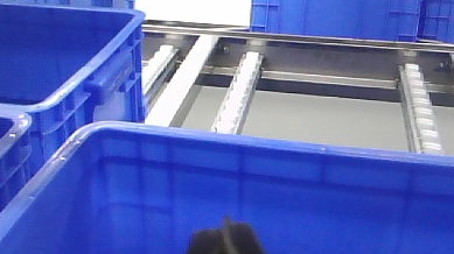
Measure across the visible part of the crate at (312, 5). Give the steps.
True size ≈ 41.2 cm
Opposite edges: (252, 1), (419, 11)
Apparent size = √((419 - 252)² + (11 - 1)²) = 167 px
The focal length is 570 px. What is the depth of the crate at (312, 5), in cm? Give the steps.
Distance from the camera = focal length × true size / apparent size = 570 × 41.2 / 167 = 140.6 cm
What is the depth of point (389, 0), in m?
1.429
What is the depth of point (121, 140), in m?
0.510
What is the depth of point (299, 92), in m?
1.147
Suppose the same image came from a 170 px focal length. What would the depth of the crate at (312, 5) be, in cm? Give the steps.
Distance from the camera = focal length × true size / apparent size = 170 × 41.2 / 167 = 41.9 cm
